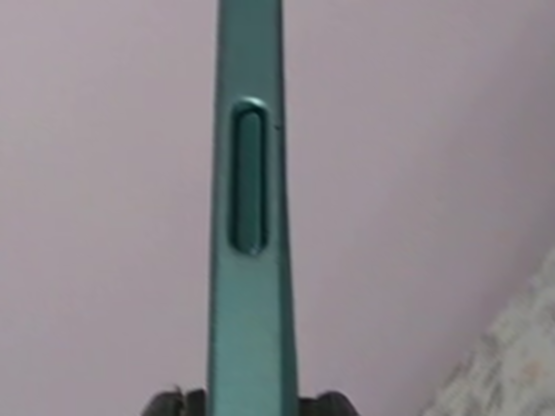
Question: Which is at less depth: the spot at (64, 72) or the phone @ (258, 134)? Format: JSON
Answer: {"value": "phone @ (258, 134)"}

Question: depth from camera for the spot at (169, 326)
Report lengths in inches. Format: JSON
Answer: {"value_in": 19.0}

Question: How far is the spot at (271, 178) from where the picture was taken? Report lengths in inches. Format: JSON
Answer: {"value_in": 3.6}

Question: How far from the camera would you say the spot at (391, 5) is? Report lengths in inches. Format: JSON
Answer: {"value_in": 17.3}

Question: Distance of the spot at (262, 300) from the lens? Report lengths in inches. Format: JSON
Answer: {"value_in": 3.4}

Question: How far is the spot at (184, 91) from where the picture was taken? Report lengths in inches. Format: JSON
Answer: {"value_in": 17.1}

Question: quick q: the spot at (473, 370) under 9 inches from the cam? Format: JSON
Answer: {"value": false}

